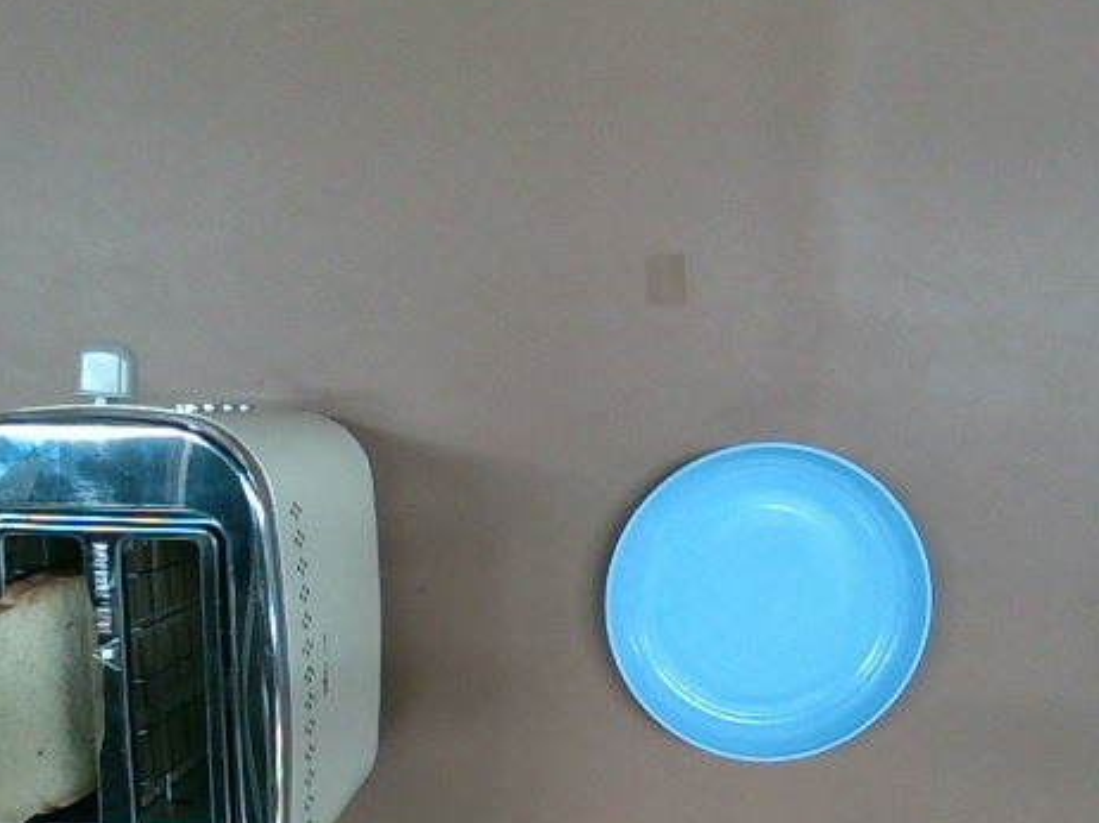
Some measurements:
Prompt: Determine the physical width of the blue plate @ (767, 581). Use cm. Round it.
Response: Just about 20 cm.

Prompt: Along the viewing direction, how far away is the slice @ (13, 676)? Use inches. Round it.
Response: Roughly 15 in.

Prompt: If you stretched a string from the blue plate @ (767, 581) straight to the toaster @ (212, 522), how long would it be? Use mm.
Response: Somewhere around 324 mm.

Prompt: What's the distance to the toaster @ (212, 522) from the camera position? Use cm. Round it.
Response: About 40 cm from the camera.

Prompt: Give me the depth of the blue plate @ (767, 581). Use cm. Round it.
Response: It's about 58 cm away.

